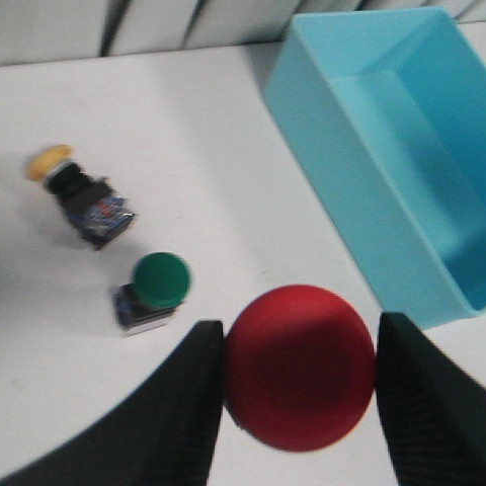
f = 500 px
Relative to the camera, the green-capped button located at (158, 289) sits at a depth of 0.32 metres.
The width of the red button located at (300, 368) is 0.03 metres.
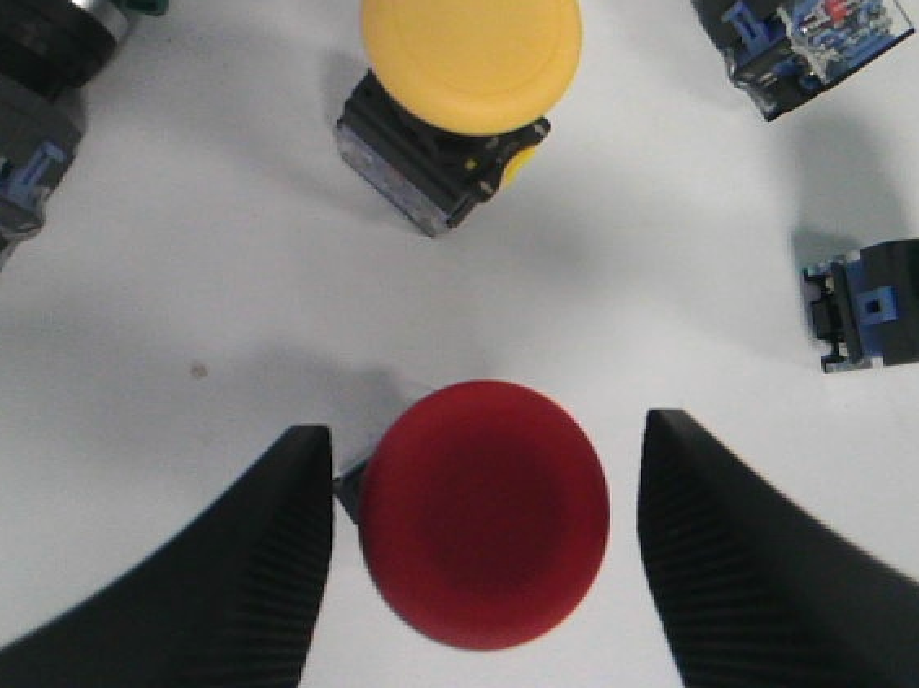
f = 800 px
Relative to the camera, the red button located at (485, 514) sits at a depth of 0.12 metres.
